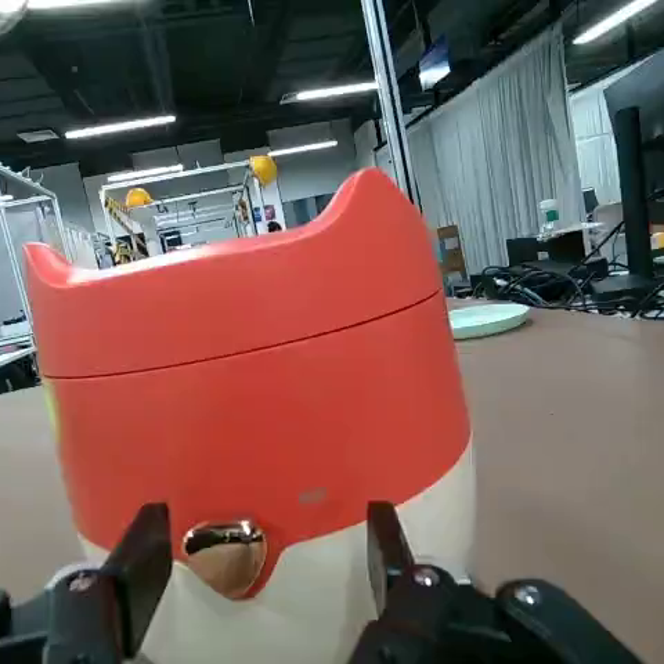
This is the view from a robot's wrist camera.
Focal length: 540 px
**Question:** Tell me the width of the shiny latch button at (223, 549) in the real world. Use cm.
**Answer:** ~2.5 cm

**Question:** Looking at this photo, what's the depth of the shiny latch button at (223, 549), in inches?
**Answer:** ~6.3 in

